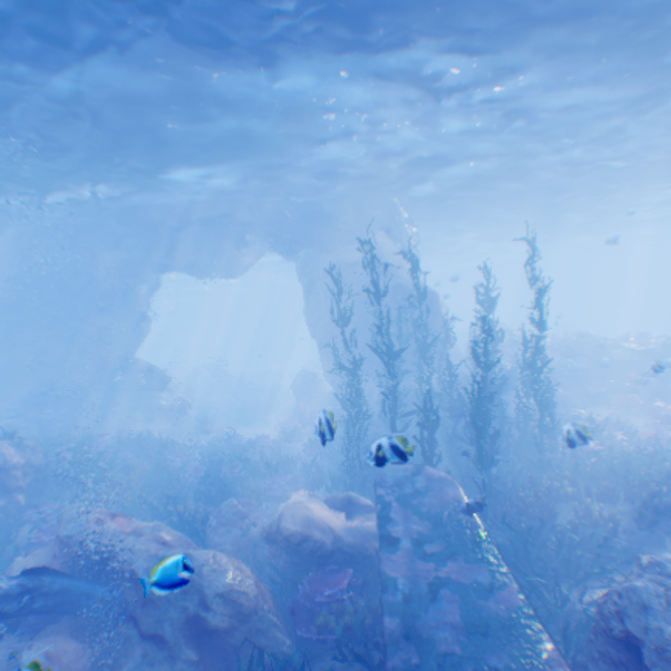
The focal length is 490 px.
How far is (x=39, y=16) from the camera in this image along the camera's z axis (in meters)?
10.4

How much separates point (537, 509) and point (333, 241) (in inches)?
706

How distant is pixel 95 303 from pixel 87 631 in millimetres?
20683

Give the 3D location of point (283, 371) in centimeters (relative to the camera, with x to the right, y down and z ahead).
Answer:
(-522, 373, 4759)

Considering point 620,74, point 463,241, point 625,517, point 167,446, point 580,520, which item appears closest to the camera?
point 580,520

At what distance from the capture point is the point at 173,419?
29.6 m

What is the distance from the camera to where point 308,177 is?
2308cm

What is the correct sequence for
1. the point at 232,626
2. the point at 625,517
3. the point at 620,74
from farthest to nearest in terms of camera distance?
the point at 620,74 → the point at 625,517 → the point at 232,626

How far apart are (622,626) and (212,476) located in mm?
15034

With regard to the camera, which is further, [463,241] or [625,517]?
[463,241]

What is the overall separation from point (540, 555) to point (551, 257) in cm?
6517

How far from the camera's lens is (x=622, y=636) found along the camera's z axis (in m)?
6.40

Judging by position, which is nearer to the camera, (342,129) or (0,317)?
(342,129)

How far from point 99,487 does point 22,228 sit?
1750 centimetres

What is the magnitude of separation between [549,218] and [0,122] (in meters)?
36.6

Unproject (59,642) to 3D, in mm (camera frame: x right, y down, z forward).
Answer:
(-5077, 5641, 8205)

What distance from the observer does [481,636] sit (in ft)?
24.6

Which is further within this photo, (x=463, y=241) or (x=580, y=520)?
(x=463, y=241)

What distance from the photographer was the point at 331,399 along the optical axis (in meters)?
30.5

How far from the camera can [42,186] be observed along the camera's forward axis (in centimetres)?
2026

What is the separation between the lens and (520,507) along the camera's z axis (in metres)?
12.6

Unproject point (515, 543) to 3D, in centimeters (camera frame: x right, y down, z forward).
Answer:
(394, 466, 1093)

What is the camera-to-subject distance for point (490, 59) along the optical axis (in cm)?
1458
